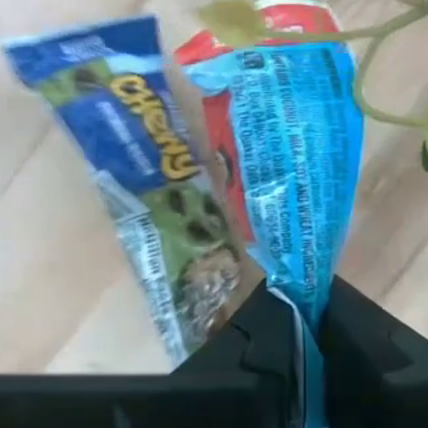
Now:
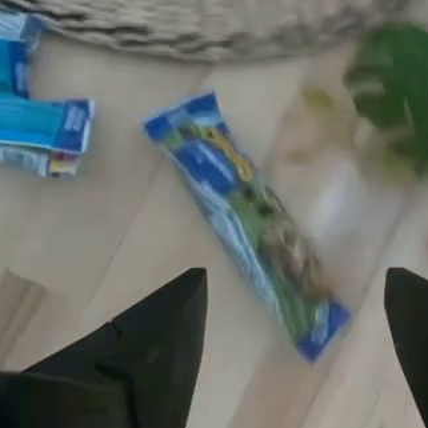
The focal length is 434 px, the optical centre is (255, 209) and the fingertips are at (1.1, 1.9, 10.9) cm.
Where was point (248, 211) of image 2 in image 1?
[173, 226]
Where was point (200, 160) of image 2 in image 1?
[101, 129]
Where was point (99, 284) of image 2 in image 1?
out of view
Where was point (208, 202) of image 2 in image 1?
[111, 197]
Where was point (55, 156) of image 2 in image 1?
out of view
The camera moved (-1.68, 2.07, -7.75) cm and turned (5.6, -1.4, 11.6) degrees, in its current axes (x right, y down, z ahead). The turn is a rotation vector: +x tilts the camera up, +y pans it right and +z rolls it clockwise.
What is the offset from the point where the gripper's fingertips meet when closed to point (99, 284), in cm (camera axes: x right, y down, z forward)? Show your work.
Match in image 1: out of view, so can't triangulate
Estimated depth ≈ 22.1 cm
Right of the camera = (x - centre x) * depth / focal length = (99 - 255) * 22.1 / 434 = -7.9 cm
Down from the camera = (y - centre y) * depth / focal length = (284 - 209) * 22.1 / 434 = 3.8 cm
Offset = (right, down, depth) - fingertips = (-7.9, 3.8, 22.1) - (1.1, 1.9, 10.9) = (-9.0, 1.9, 11.2) cm
If I closed now, would that point be between the fingertips? no
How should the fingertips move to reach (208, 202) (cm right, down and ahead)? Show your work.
Match in image 1: (111, 197)
Lens distortion: small
Corrected for the turn = (111, 197) rotated by (-5.6, 1.4, -11.6) degrees = (127, 267)
Shift in x = 127 - 208 = -81 px
Pixels from centre = 127 - 255 = -128 px
Depth = (focal length * move right - pixels from centre * move ahead) / shift = (434 * (-1.68) - (-128) * (-7.75)) / (-81) = (-729.12 - 992) / (-81) = -1721.12 / (-81) = 21.2 cm
Right of the camera = (x - centre x) * depth / focal length = (208 - 255) * 21.2 / 434 = -2.3 cm
Down from the camera = (y - centre y) * depth / focal length = (202 - 209) * 21.2 / 434 = -0.3 cm
Offset = (right, down, depth) - fingertips = (-2.3, -0.3, 21.2) - (1.1, 1.9, 10.9) = (-3.4, -2.2, 10.3) cm
If I closed now, would that point be between the fingertips? no
